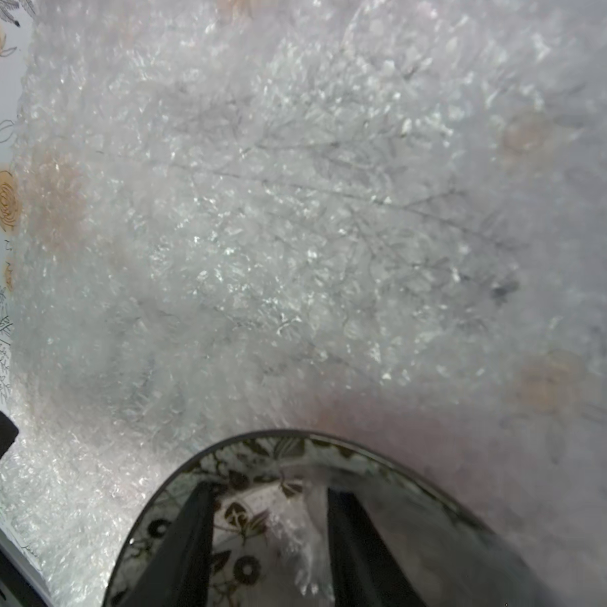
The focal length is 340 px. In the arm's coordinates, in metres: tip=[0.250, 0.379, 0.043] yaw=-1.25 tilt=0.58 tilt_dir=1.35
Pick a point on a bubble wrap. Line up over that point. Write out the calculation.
Bubble wrap: pixel (388, 224)
Going straight down, the gripper lands at: (268, 500)
Gap right in the image ~ 0.024 m
Gap up in the image ~ 0.071 m
Image right, in the arm's axes = (cos(yaw), sin(yaw)) = (cos(-1.25), sin(-1.25)) = (0.315, -0.949)
Image up, in the arm's axes = (-sin(yaw), cos(yaw)) = (0.949, 0.315)
Move = gap right * image right + gap up * image up = 0.024 * (0.315, -0.949) + 0.071 * (0.949, 0.315) = (0.075, 0.000) m
New position = tip + move = (0.250, 0.379) + (0.075, 0.000) = (0.325, 0.379) m
Distance to move = sqrt(0.075**2 + 0.000**2) = 0.075 m
Lined up before moving (within 0.02 m)? 0.075 >= 0.02, so no
